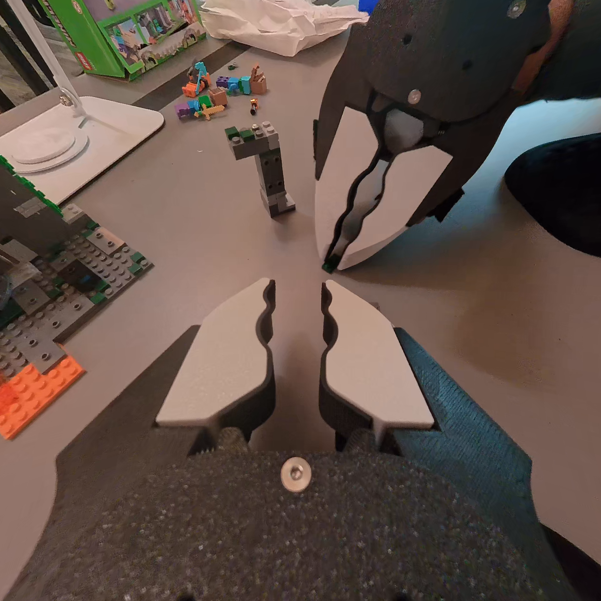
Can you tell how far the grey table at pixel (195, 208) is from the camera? about 23.4 centimetres
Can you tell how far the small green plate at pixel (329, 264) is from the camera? about 19.4 centimetres
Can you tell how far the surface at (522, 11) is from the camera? about 10.3 centimetres
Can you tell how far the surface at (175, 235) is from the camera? about 21.8 centimetres
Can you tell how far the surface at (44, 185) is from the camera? about 25.1 centimetres
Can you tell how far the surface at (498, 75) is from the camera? about 11.2 centimetres
